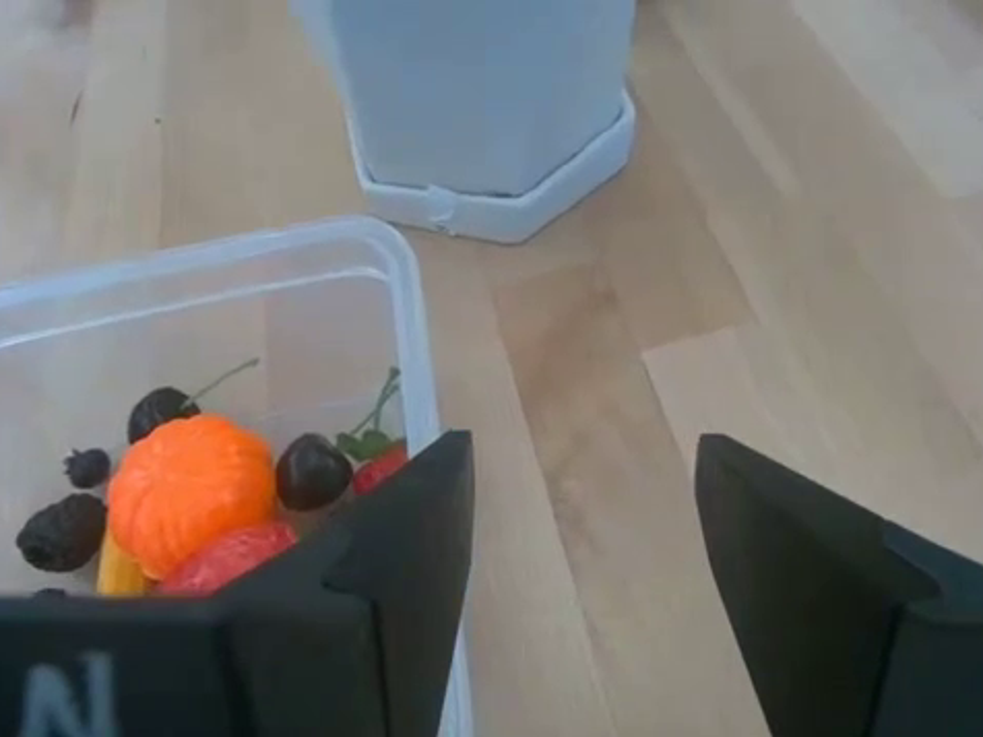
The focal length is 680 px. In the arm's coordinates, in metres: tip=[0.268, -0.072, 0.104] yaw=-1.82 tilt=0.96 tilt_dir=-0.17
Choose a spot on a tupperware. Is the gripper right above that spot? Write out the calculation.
Tupperware: pixel (397, 269)
Where the gripper would land: (593, 643)
Error right in the picture: about -0.048 m
Error up in the picture: about 0.082 m
Picture right, in the arm's axes = (cos(yaw), sin(yaw)) = (cos(-1.82), sin(-1.82)) = (-0.247, -0.969)
Picture up, in the arm's axes = (-sin(yaw), cos(yaw)) = (0.969, -0.247)
Move = error right * picture right + error up * picture up = -0.048 * (-0.247, -0.969) + 0.082 * (0.969, -0.247) = (0.091, 0.026) m
New position = tip + move = (0.268, -0.072) + (0.091, 0.026) = (0.359, -0.046) m
Distance to move = sqrt(0.091^2 + 0.026^2) = 0.095 m
Lined up (within 0.02 m)? 0.095 >= 0.02, so no
